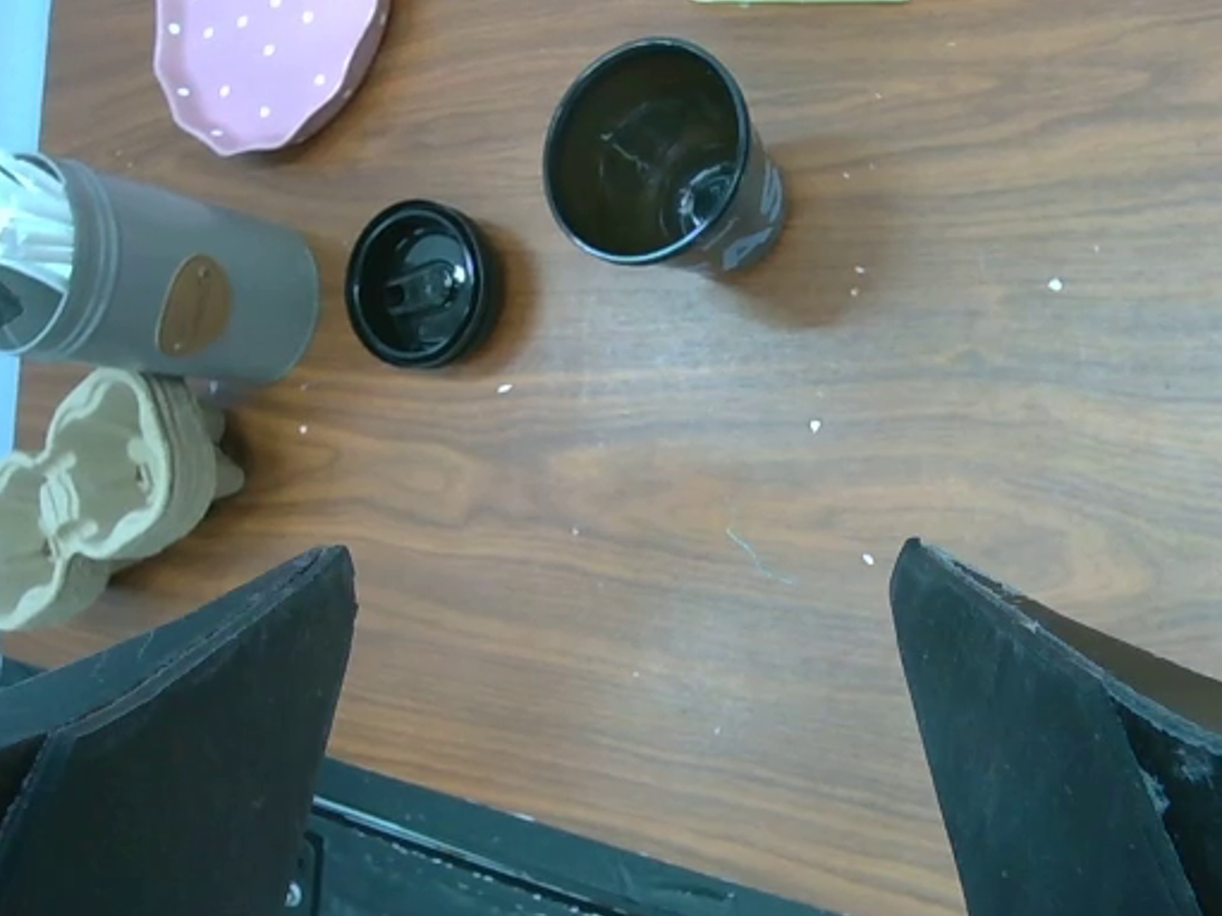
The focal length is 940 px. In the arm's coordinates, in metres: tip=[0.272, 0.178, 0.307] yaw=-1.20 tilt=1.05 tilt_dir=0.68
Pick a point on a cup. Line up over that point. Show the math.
Cup: pixel (658, 156)
Where the gripper would land: (946, 552)
Gap right in the image ≈ -0.111 m
Gap up in the image ≈ 0.180 m
Image right, in the arm's axes = (cos(yaw), sin(yaw)) = (cos(-1.20), sin(-1.20)) = (0.362, -0.932)
Image up, in the arm's axes = (-sin(yaw), cos(yaw)) = (0.932, 0.362)
Move = gap right × image right + gap up × image up = -0.111 × (0.362, -0.932) + 0.180 × (0.932, 0.362) = (0.128, 0.169) m
New position = tip + move = (0.272, 0.178) + (0.128, 0.169) = (0.400, 0.347) m
Distance to move = √(0.128² + 0.169²) = 0.212 m
Lined up to begin with (within 0.02 m)? 0.212 ≥ 0.02, so no
